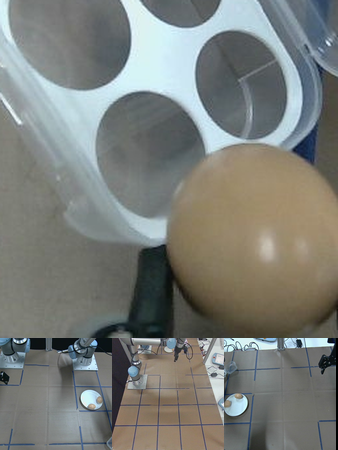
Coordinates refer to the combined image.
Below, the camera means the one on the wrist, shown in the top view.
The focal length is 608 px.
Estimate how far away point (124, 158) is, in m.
0.25
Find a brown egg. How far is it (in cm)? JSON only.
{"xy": [258, 241], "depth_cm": 12.9}
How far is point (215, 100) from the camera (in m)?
0.26
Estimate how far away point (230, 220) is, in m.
0.13
